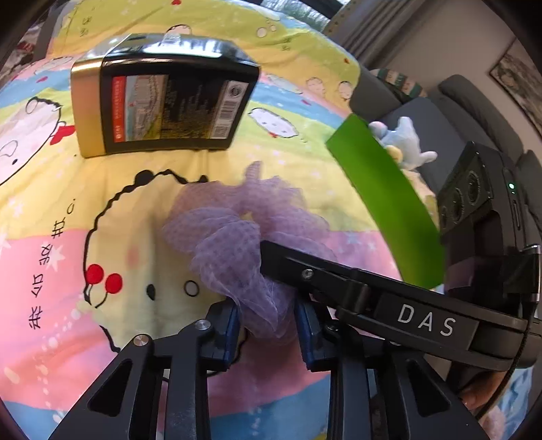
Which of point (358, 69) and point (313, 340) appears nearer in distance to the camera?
point (313, 340)

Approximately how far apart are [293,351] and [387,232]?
196 mm

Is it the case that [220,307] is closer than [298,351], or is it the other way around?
[220,307]

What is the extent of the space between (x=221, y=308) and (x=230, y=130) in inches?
5.82

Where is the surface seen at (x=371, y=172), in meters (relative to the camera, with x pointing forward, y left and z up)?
(0.256, -0.135, 0.065)

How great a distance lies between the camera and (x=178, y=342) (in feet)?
0.210

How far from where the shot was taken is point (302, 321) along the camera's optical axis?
82 millimetres

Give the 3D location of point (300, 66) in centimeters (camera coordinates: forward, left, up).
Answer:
(49.3, -8.6, 45.2)

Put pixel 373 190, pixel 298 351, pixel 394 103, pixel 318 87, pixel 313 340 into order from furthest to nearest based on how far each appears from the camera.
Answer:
1. pixel 394 103
2. pixel 318 87
3. pixel 373 190
4. pixel 298 351
5. pixel 313 340

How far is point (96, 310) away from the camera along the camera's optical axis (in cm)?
7.6

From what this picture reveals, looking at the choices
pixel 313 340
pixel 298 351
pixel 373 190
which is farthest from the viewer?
pixel 373 190

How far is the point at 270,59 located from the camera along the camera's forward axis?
1.477 ft

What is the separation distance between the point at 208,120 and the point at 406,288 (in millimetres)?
173

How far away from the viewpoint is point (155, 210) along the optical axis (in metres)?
0.132

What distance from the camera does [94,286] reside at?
0.084 m

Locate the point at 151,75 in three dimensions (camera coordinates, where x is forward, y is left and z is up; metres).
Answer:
(0.099, 0.080, 0.100)

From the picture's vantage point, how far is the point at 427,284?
191mm

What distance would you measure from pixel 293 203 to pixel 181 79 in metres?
0.122

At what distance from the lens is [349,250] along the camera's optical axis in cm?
20.2

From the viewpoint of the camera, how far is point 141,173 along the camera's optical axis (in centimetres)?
14.3

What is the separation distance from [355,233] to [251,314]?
0.537 feet

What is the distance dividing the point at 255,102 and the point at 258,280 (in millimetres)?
303

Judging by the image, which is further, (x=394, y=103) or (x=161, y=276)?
(x=394, y=103)
